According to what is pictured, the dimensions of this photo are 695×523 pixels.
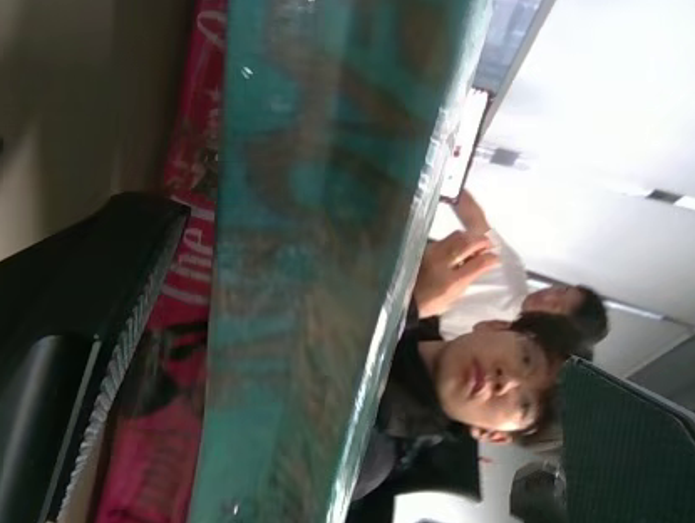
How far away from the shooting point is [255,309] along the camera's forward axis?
105 mm

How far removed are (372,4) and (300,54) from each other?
0.43 inches

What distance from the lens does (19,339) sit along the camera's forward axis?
61mm

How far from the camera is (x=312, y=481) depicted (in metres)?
0.12

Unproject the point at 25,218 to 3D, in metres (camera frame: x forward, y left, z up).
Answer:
(0.092, 0.046, 0.006)

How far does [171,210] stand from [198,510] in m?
0.07

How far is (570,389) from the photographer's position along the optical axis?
0.11 m

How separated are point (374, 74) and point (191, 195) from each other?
55 mm

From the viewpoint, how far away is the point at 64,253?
0.07 meters

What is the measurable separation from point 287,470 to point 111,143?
0.07 metres

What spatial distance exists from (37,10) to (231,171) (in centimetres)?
3.2

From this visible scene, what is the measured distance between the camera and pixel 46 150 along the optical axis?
0.300ft

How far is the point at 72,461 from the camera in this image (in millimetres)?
68

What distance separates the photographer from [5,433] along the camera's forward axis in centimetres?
6.1

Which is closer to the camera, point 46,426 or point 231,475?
point 46,426

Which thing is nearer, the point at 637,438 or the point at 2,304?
the point at 2,304

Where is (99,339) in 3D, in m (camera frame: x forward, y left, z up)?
(0.063, 0.024, -0.008)

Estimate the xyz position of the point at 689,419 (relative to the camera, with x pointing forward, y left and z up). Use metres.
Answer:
(0.086, -0.044, -0.021)

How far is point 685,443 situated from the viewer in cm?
8.4

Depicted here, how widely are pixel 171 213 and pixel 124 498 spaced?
9.2 centimetres
